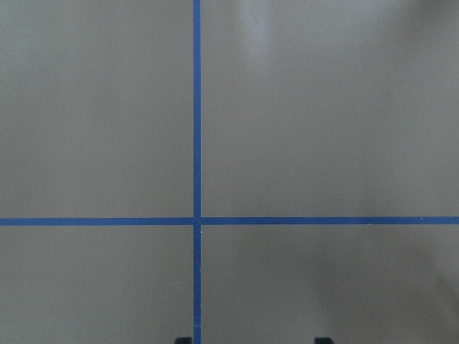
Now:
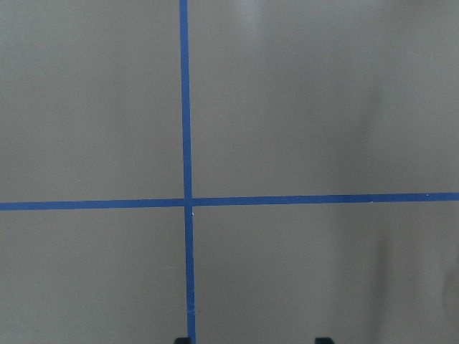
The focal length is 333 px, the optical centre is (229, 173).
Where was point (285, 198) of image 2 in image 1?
[288, 218]
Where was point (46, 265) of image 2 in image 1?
[61, 279]
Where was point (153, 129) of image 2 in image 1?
[166, 152]
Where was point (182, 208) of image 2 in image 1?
[191, 226]
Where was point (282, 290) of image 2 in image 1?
[285, 306]
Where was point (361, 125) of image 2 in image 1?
[360, 151]
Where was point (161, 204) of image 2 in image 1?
[171, 222]
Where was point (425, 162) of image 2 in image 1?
[420, 187]
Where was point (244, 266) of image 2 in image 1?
[248, 282]
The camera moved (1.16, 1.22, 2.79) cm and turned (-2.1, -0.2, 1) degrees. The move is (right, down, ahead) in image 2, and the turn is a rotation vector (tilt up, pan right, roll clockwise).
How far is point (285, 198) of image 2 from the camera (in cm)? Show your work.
In image 1: (288, 218)
Lens distortion: small
With the camera's turn undone = (288, 218) rotated by (2.1, 0.2, -1) degrees = (290, 205)
Disparity in y = 205 − 198 = 7 px, too small to triangulate
Depth by eye ≈ 41.8 cm
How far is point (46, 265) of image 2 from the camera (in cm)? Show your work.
In image 1: (61, 279)
Lens distortion: small
With the camera's turn undone = (61, 279) rotated by (2.1, 0.2, -1) degrees = (66, 268)
Disparity in x = 66 − 46 = 20 px
Pixels from centre = 66 − 229 = -163 px
Depth = (focal length × move right − pixels from centre × move ahead) ÷ disparity = (333 × 1.16 − (-163) × 2.79) ÷ 20 = (386.28 − (-454.77)) ÷ 20 = 841.05 ÷ 20 = 42.1 cm
